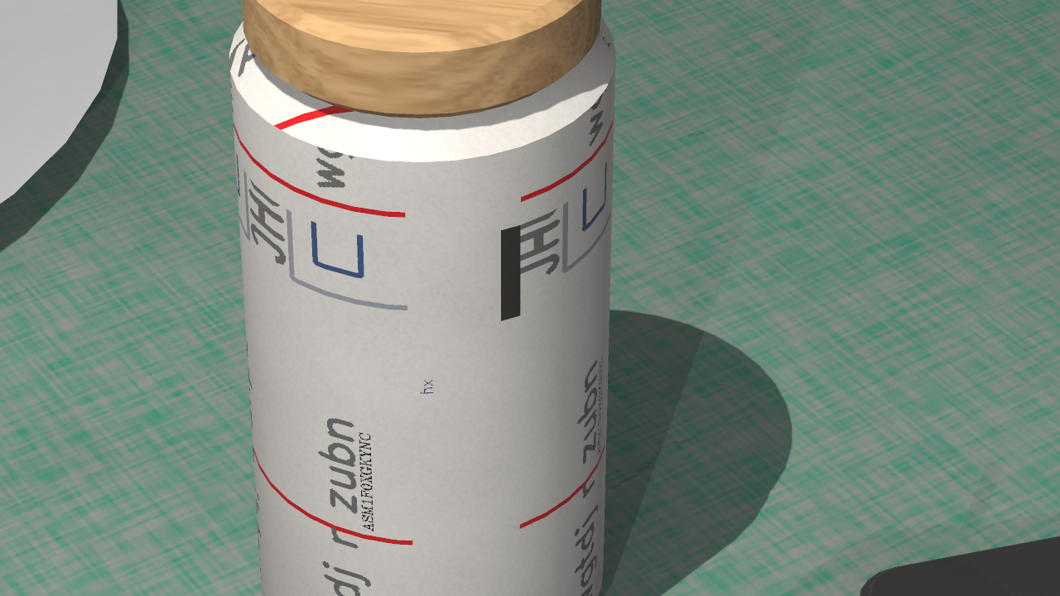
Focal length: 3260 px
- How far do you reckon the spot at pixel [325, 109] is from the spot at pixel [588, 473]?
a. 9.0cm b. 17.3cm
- a
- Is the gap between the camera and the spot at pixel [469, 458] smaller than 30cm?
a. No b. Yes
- a
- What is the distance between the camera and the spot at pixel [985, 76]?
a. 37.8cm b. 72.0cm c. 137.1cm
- b
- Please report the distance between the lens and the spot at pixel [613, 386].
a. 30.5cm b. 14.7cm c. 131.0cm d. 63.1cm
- d
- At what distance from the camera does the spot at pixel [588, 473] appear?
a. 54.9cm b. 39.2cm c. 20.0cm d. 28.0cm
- a
